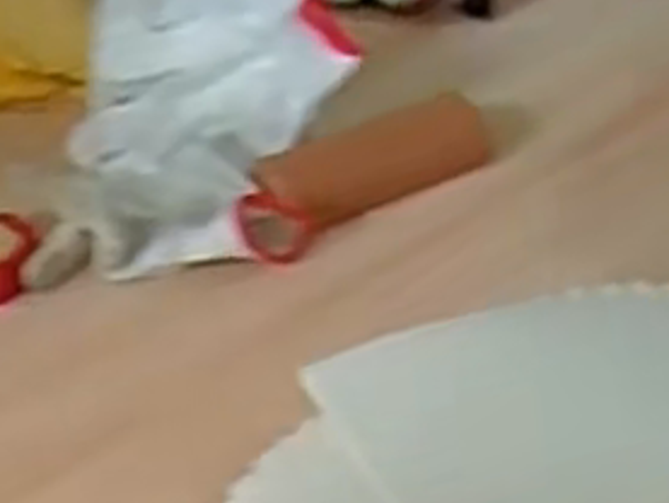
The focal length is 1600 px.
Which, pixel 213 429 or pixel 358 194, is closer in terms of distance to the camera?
pixel 213 429

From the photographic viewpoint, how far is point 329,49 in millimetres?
1000

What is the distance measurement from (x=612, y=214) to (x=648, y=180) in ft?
0.13

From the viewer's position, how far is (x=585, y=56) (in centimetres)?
111.5

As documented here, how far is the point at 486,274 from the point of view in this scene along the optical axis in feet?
3.12

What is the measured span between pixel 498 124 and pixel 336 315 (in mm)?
204

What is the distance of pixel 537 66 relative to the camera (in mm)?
1108

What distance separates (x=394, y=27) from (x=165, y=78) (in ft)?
0.73

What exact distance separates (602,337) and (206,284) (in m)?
0.30

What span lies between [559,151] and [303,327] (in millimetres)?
231

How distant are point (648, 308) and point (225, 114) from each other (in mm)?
363

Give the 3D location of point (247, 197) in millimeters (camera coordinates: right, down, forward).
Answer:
(-50, -31, 923)

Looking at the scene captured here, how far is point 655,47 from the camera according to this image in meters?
1.12

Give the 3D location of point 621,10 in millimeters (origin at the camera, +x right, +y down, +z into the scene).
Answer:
(207, -173, 1162)

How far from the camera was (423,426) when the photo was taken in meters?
0.74

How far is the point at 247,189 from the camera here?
94.2 centimetres

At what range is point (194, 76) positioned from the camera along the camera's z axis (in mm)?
989

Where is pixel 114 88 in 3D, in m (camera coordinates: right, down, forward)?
(-0.136, -0.101, 1.008)

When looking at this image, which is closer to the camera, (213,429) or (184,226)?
(213,429)

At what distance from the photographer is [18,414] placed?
0.86 metres
